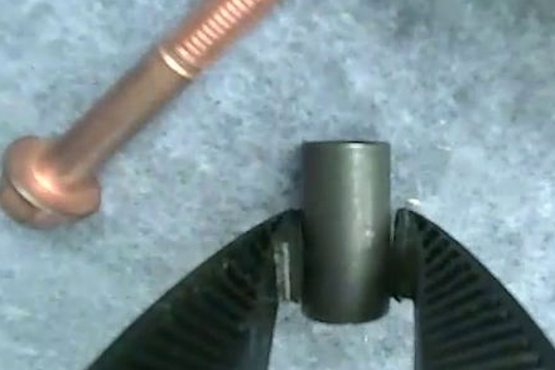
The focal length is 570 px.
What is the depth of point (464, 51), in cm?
11.1
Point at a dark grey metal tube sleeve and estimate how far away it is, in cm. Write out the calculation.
Pixel: (347, 173)
Edge pixels: (346, 322), (347, 142)
Span in the image = sqrt((347 - 346)^2 + (322 - 142)^2) = 180 px
True span ≈ 3.5 cm
Distance from the camera = focal length * true span / span in the image = 570 * 3.5 / 180 = 11.1 cm
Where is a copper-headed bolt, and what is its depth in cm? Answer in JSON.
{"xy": [48, 188], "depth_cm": 11.0}
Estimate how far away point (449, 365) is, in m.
0.082
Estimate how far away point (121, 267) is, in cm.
13.1
